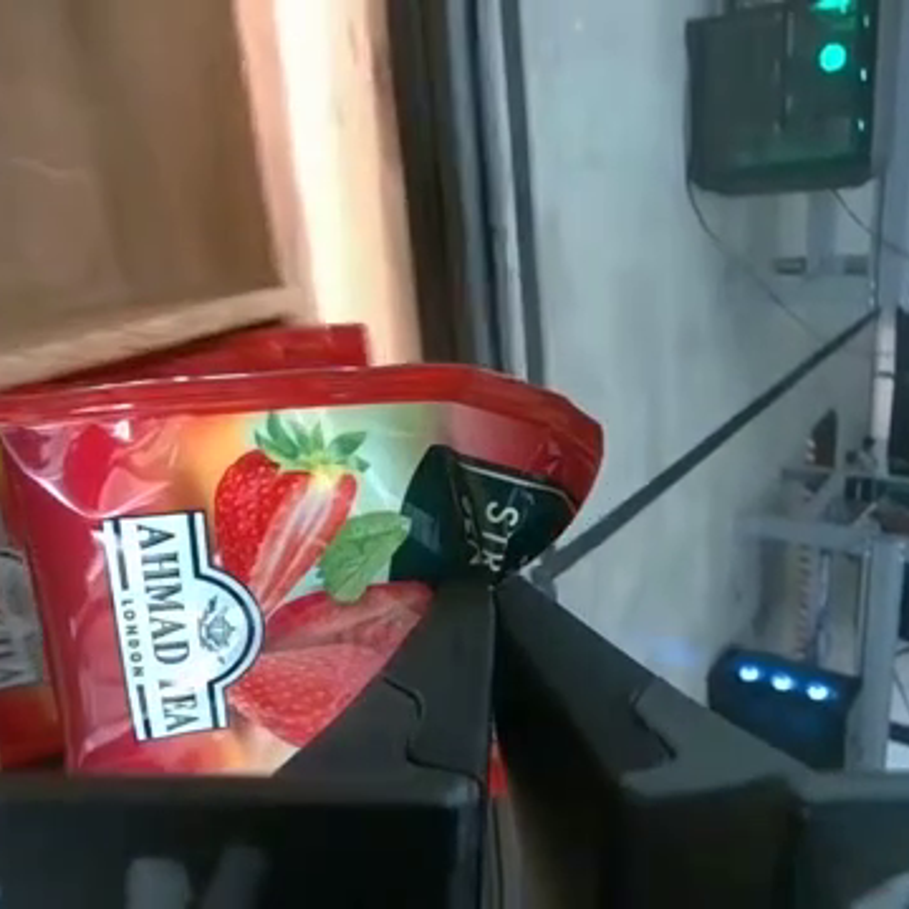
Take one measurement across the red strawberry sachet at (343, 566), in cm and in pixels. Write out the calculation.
True span ≈ 6.2 cm
Endpoints: (36, 589), (535, 553)
Apparent span = √((535 − 36)² + (589 − 553)²) = 500 px
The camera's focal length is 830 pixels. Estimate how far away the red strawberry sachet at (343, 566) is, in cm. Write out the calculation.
Distance = focal length × true span ÷ apparent span = 830 × 6.2 ÷ 500 = 10.3 cm
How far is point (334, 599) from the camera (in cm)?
10.8
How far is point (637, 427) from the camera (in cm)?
230.6
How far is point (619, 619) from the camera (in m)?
2.38
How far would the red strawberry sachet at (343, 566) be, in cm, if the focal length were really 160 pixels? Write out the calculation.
Distance = focal length × true span ÷ apparent span = 160 × 6.2 ÷ 500 = 2.0 cm
